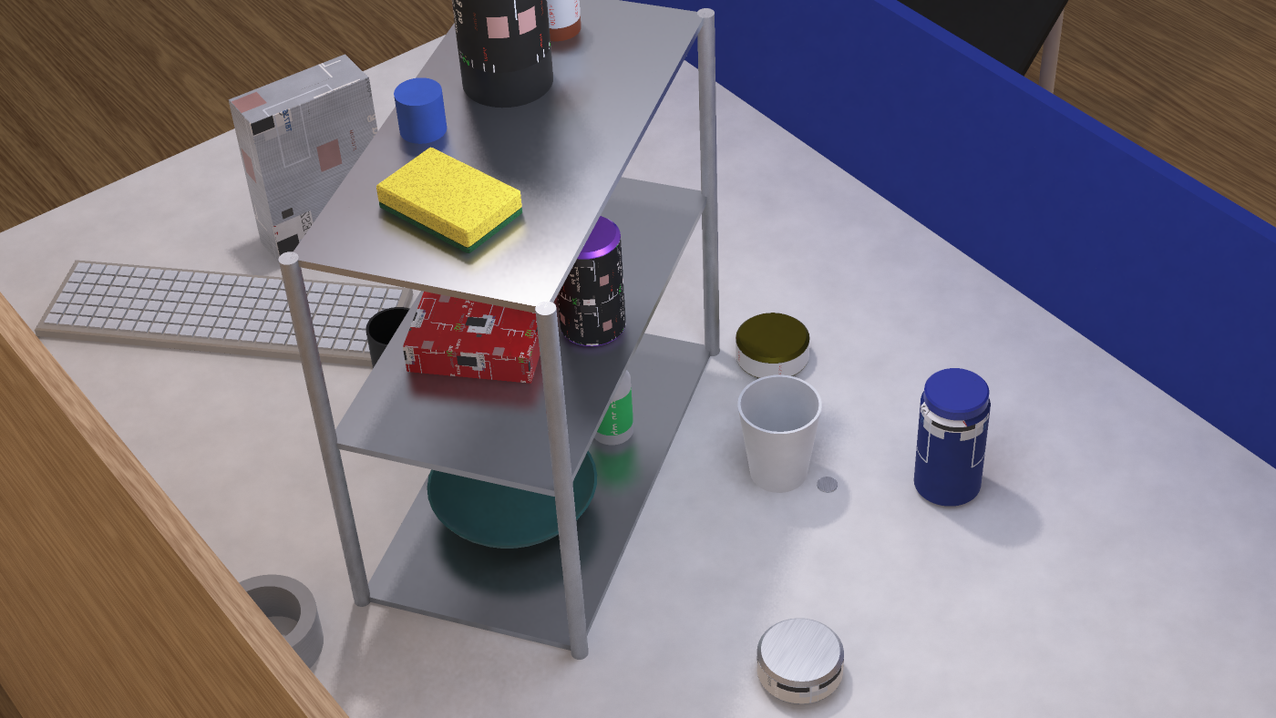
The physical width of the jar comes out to 7 cm.
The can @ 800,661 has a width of 8 cm.
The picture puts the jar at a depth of 197 cm.
